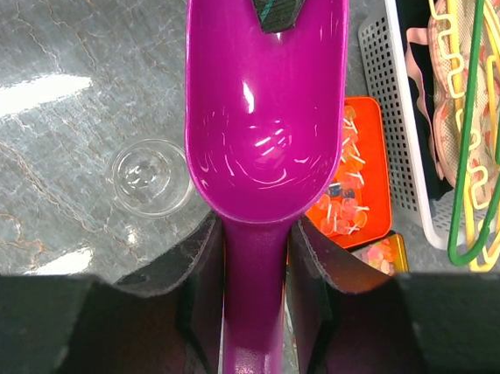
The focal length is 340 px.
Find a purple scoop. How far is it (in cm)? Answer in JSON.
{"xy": [264, 93], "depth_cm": 13.9}
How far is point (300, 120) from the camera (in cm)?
13.4
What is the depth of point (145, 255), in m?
0.381
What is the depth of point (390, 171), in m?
0.472
